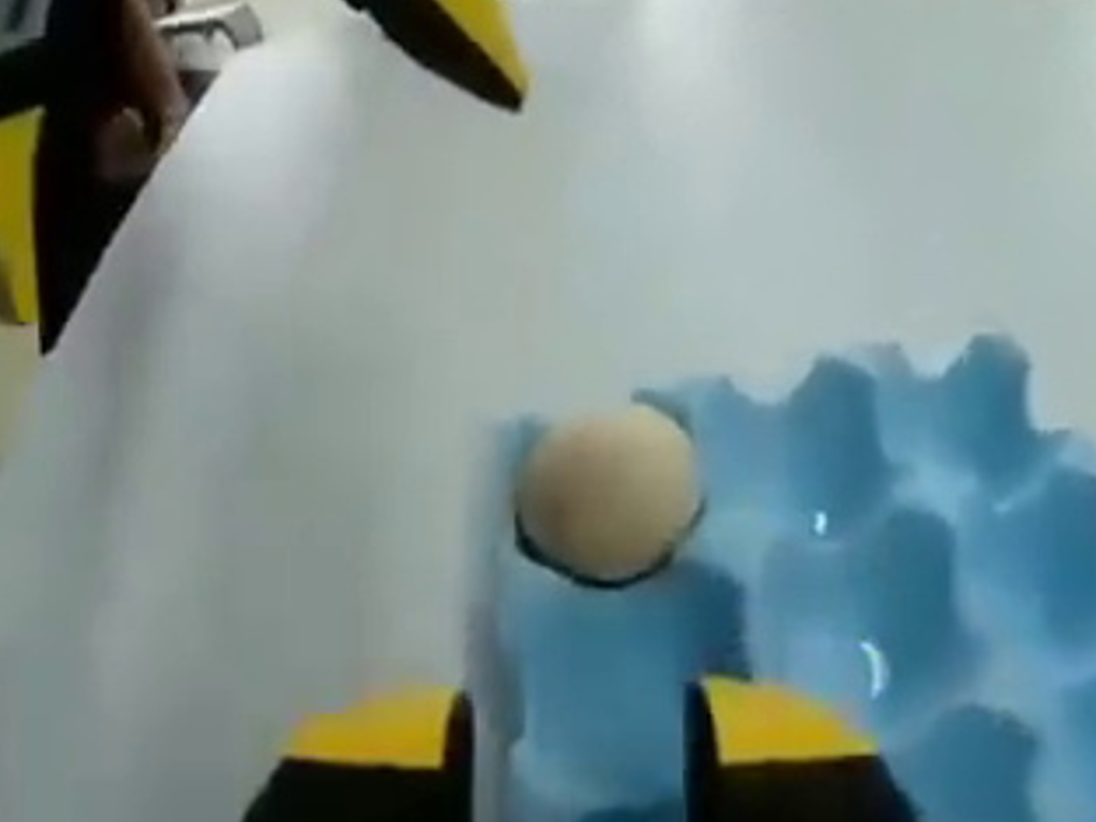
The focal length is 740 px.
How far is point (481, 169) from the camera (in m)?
0.330
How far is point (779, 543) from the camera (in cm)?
14.7
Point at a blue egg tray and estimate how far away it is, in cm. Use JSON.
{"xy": [894, 557], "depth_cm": 14.5}
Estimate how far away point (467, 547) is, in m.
0.192
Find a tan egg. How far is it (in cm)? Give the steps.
Location: (607, 487)
Edge pixels: (521, 518), (695, 478)
Apparent size = sqrt((695 - 521)^2 + (518 - 478)^2) = 179 px
Actual size: about 3.8 cm
Depth = focal length * actual size / apparent size = 740 * 3.8 / 179 = 15.7 cm
